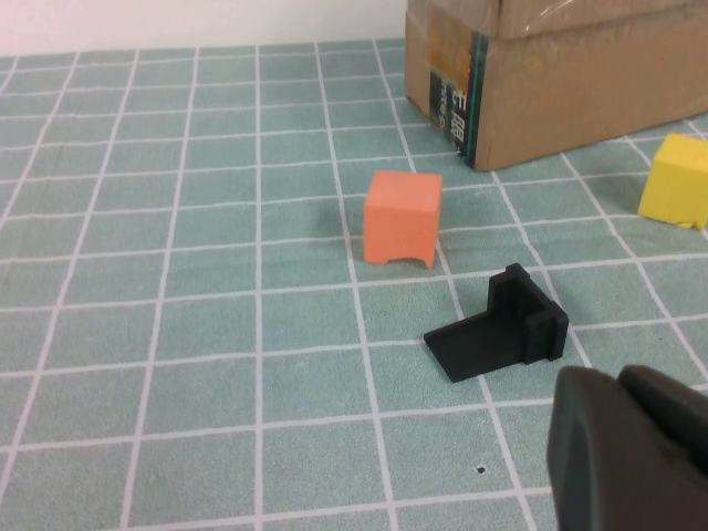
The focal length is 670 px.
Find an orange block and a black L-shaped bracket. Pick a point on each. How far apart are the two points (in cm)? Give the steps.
Orange block: pixel (404, 217), depth ~ 32.9 cm
Black L-shaped bracket: pixel (500, 325), depth ~ 30.9 cm
Offset in the image plane ~ 6.7 cm
Depth offset = 32.9 - 30.9 = 2.0 cm
Total distance = sqrt(offset in the image plane**2 + depth offset**2) = sqrt(6.7**2 + 2.0**2) = 7.0 cm
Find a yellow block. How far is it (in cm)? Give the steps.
Position in the image: (677, 180)
Opposite edges: (670, 224), (692, 137)
Apparent span = sqrt((692 - 670)**2 + (224 - 137)**2) = 90 px
Real span ~ 4.8 cm
Distance from the camera = focal length * real span / apparent span = 670 * 4.8 / 90 = 35.7 cm
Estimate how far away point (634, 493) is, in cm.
6.9
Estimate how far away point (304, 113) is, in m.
0.480
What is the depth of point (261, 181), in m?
0.415
